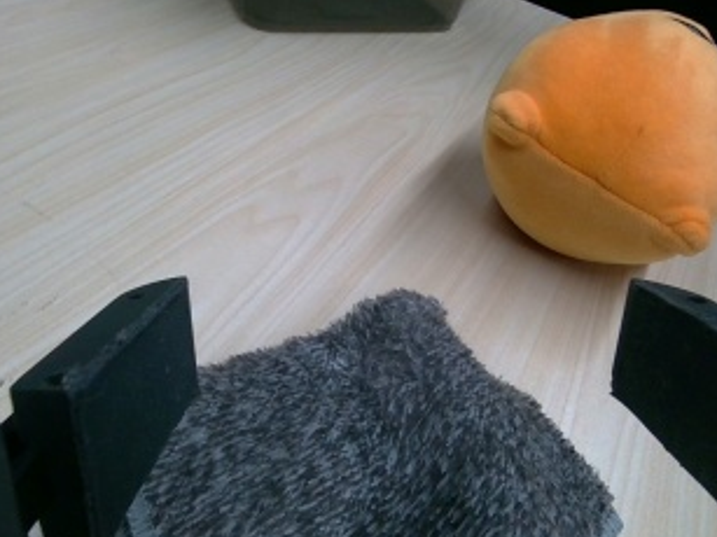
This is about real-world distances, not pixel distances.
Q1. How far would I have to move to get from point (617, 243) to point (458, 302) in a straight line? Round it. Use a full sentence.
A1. A straight line from point (617, 243) to point (458, 302) would be 3 inches long.

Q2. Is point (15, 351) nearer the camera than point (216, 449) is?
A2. No

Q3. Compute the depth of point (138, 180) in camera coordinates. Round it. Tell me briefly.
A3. The camera sees point (138, 180) at a depth of 10 inches.

